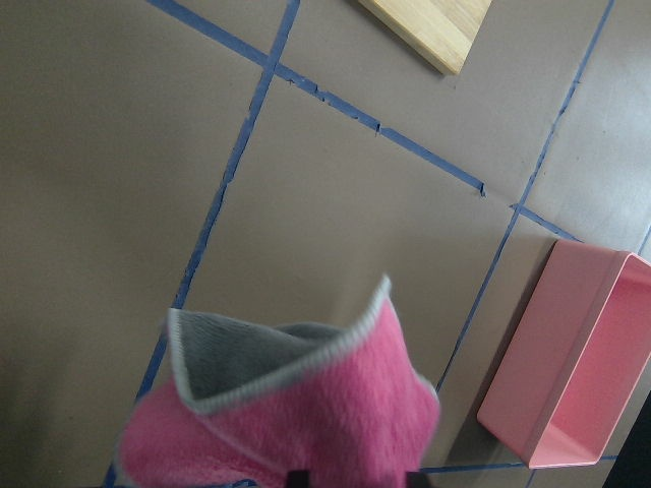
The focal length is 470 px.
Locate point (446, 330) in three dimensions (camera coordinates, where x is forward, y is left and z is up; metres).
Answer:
(0.615, -0.156, -0.109)

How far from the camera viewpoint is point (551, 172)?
63.7 cm

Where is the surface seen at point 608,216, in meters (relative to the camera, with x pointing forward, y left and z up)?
(0.759, -0.454, 0.049)

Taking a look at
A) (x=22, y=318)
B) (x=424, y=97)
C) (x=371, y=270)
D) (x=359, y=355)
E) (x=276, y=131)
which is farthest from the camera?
(x=371, y=270)

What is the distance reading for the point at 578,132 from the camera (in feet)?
2.108

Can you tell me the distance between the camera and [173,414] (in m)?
0.201

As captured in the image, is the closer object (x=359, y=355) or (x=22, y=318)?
(x=359, y=355)

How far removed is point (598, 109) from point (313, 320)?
1.641ft

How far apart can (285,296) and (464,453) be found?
45.5 centimetres

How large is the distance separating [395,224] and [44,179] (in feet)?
1.072

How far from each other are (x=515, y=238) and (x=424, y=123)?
242mm

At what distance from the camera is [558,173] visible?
0.646 m

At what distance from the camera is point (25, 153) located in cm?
31.1

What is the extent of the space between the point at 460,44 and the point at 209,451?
1.417 ft

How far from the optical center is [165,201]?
37.0cm

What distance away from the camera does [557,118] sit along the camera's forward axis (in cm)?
60.8

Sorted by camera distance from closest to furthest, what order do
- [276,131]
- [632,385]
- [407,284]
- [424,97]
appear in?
1. [276,131]
2. [424,97]
3. [407,284]
4. [632,385]

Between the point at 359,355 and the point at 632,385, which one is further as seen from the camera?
the point at 632,385

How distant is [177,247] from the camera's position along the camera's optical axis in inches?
15.21

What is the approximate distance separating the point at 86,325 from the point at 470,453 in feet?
1.998

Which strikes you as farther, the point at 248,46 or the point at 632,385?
the point at 632,385

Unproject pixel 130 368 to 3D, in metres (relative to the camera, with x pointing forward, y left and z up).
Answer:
(0.396, 0.163, -0.102)

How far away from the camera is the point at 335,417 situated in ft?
0.554
